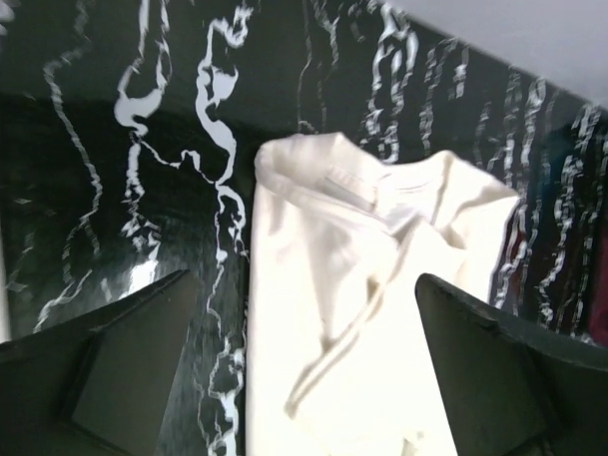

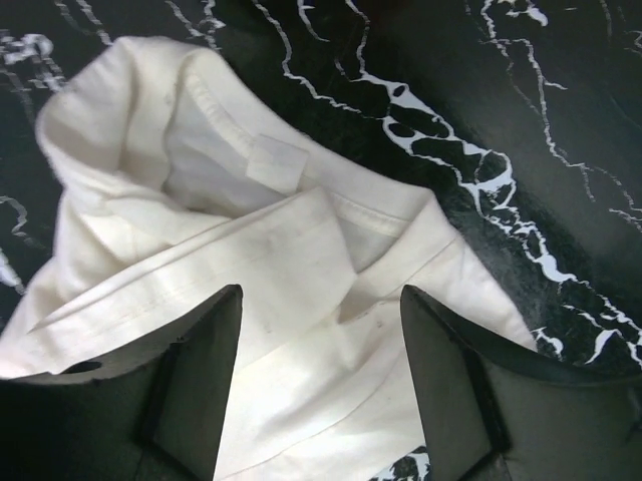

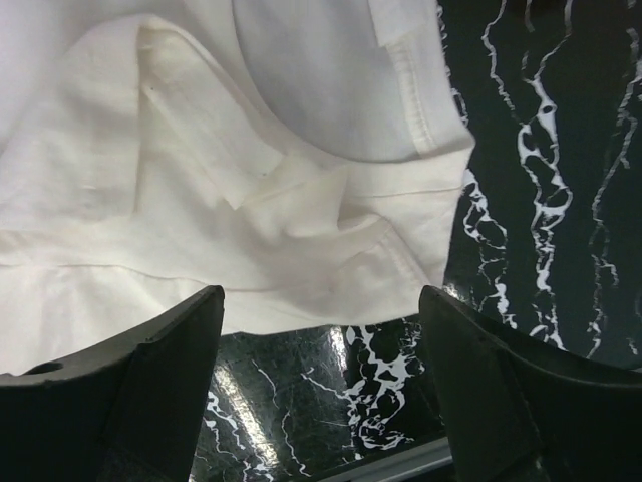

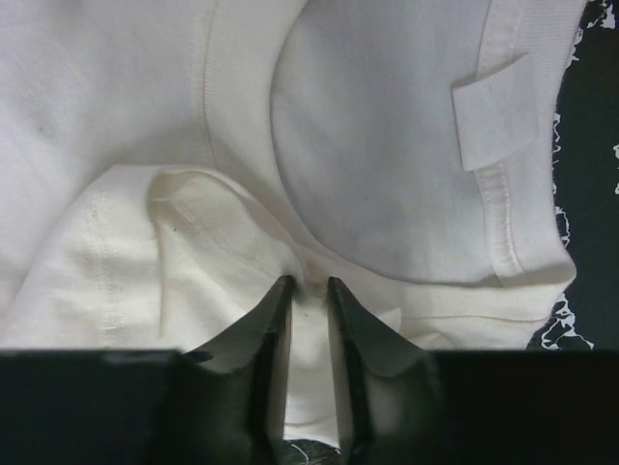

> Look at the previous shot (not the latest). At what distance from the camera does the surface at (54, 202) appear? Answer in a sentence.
The camera sees the surface at (54, 202) at a depth of 175 mm.
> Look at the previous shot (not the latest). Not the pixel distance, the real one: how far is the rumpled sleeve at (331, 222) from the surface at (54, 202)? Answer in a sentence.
The real-world distance between the rumpled sleeve at (331, 222) and the surface at (54, 202) is approximately 134 mm.
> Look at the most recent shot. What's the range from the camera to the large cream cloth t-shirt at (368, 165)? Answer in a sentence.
Along the camera's viewing axis, the large cream cloth t-shirt at (368, 165) is 139 mm out.
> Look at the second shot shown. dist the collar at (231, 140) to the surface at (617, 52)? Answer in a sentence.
The segment joining the collar at (231, 140) and the surface at (617, 52) has a length of 196 mm.
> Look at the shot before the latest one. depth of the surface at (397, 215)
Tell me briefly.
The surface at (397, 215) sits 237 mm from the camera.
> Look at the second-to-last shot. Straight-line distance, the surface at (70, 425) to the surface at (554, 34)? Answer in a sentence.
The segment joining the surface at (70, 425) and the surface at (554, 34) has a length of 260 mm.
